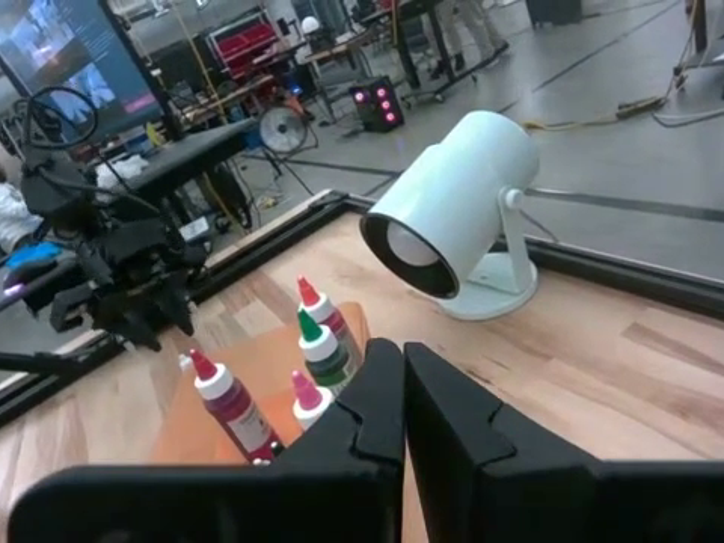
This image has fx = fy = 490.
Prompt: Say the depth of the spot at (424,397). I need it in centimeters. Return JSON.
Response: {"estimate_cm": 8.2}

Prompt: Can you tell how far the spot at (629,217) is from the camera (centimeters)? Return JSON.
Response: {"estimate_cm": 214.3}

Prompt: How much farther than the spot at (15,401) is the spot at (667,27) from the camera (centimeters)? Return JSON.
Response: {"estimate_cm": 347.2}

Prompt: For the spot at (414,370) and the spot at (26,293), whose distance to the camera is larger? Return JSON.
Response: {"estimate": "spot at (26,293)"}

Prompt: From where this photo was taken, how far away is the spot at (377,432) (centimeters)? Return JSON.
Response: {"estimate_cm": 6.6}

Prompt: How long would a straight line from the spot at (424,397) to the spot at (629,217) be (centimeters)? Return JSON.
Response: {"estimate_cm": 237.6}

